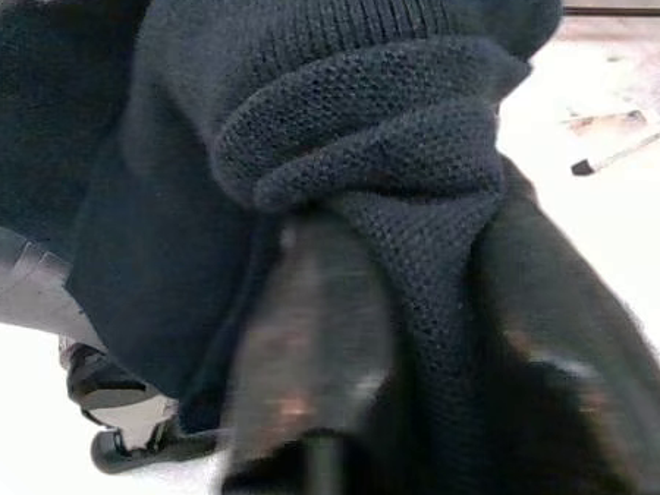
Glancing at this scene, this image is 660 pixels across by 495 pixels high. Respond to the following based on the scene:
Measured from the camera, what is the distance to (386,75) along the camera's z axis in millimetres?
67

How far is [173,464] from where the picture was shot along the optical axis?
0.779 meters

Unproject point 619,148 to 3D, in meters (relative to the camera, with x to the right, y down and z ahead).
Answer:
(0.493, -0.169, 0.984)

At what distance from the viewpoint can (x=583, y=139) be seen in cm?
107.7

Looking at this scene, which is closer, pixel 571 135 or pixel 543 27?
pixel 543 27

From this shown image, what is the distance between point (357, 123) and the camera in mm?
69

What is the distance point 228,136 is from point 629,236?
105.0 cm

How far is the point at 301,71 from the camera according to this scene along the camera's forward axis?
0.069m

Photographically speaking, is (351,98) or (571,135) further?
(571,135)

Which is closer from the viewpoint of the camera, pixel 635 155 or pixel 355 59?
pixel 355 59

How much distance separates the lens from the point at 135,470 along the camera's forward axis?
2.523 feet

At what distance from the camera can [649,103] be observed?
1.143m

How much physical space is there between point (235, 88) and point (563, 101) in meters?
1.173

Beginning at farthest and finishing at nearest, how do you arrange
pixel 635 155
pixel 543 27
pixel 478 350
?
pixel 635 155 > pixel 543 27 > pixel 478 350

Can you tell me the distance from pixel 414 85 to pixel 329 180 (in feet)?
0.049

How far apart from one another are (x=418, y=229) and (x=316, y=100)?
19 mm

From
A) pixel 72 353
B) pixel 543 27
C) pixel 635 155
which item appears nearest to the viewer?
pixel 543 27

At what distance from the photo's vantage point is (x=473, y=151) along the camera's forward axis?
0.224 feet

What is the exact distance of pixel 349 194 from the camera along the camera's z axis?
0.069 meters

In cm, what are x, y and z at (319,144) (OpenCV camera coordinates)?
(-0.1, -1.3, 7.1)

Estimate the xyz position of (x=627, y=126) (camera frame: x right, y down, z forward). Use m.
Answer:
(0.571, -0.232, 1.106)

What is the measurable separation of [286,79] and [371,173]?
0.051 ft
